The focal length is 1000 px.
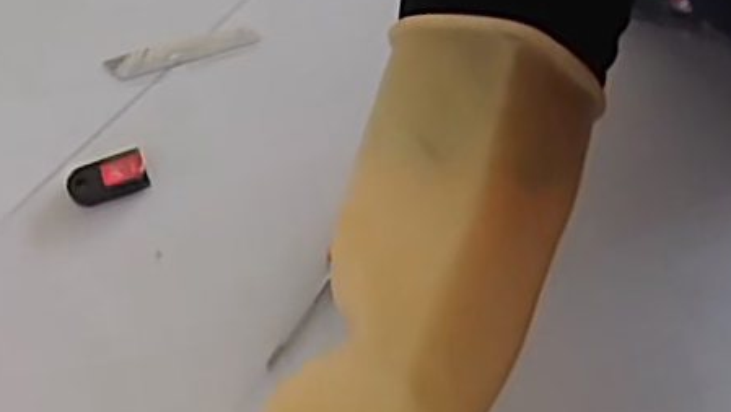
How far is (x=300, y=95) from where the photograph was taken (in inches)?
26.28

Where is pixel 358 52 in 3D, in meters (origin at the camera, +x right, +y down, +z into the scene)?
(-0.005, -0.105, 0.679)

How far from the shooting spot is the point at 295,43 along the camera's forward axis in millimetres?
690

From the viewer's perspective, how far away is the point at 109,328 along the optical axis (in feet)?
2.050

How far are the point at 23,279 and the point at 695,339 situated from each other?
0.441 metres

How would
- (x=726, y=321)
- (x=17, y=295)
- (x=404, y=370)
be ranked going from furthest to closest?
1. (x=726, y=321)
2. (x=17, y=295)
3. (x=404, y=370)

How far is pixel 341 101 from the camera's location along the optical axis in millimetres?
664

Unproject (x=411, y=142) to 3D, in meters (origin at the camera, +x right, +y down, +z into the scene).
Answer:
(0.015, -0.022, 0.340)

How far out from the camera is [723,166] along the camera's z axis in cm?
71.1

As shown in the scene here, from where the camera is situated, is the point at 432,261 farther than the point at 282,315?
No

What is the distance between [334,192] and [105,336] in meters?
0.173

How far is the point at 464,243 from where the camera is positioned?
32.7cm

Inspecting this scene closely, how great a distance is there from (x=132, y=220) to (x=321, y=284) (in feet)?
0.422

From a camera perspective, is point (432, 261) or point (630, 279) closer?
point (432, 261)

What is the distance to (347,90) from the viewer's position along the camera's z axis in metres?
0.668

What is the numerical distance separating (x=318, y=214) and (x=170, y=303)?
11.1 centimetres

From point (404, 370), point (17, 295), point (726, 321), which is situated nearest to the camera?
point (404, 370)

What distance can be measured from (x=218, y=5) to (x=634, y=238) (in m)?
0.399

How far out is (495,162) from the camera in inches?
13.07

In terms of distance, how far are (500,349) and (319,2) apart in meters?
0.425

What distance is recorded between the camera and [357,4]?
70.3 centimetres

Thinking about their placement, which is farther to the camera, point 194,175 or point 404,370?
point 194,175

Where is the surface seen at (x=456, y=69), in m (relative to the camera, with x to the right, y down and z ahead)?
(0.030, -0.046, 0.335)
